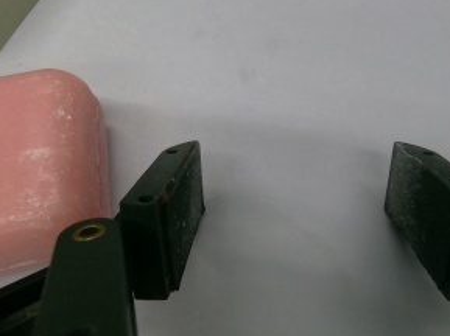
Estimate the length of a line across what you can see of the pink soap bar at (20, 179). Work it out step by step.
Physical size ≈ 5.2 cm
Edges: (16, 75), (25, 267)
Size in pixels = √((25 − 16)² + (267 − 75)²) = 192 px
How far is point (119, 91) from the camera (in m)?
0.129
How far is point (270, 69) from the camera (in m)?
0.135
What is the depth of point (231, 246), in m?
0.102
